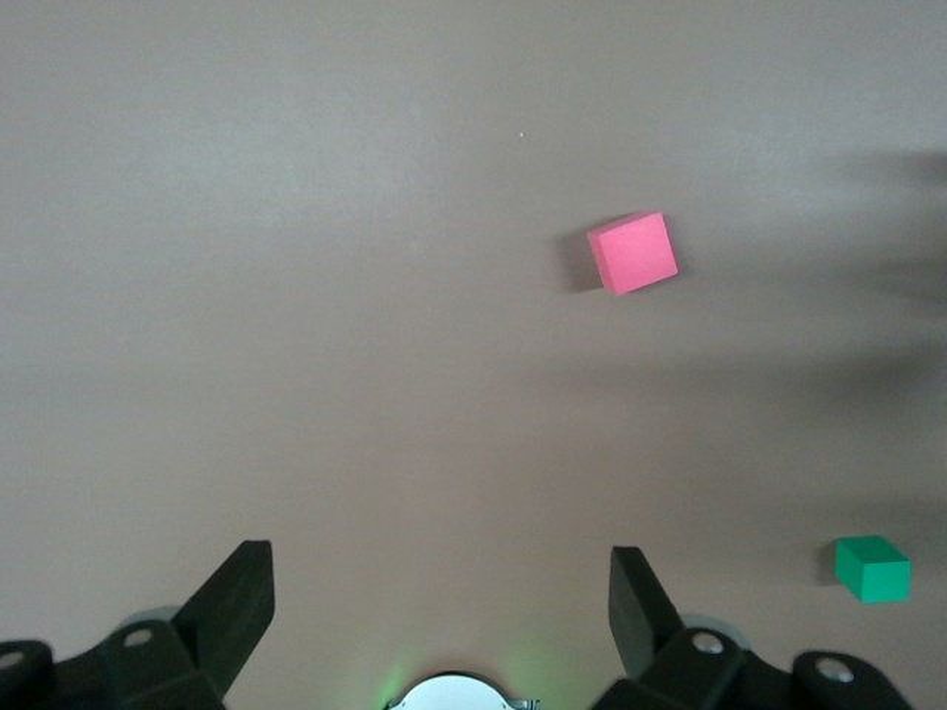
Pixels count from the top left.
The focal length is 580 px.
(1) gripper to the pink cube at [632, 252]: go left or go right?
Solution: right
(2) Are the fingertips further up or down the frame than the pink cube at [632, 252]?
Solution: down
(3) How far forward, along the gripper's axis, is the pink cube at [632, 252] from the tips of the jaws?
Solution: approx. 36.9 centimetres
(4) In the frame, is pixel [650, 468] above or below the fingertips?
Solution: above
